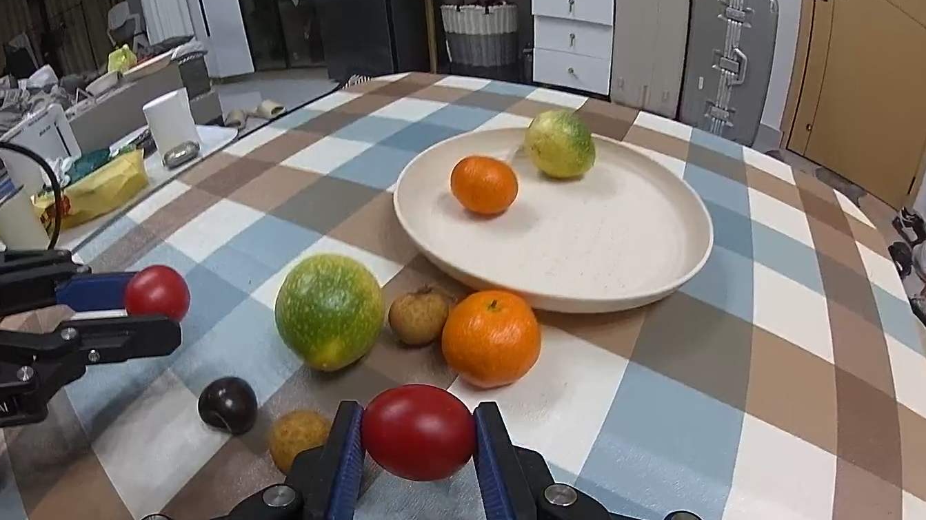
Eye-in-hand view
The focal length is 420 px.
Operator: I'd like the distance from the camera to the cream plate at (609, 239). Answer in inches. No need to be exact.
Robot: 9 in
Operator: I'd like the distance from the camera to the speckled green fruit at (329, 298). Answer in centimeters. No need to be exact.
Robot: 16 cm
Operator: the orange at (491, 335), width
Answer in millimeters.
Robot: 39 mm
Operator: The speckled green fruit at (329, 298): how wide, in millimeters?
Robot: 46 mm
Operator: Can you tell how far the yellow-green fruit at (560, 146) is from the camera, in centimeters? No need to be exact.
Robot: 26 cm
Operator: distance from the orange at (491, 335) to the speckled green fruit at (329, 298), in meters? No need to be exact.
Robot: 0.06 m
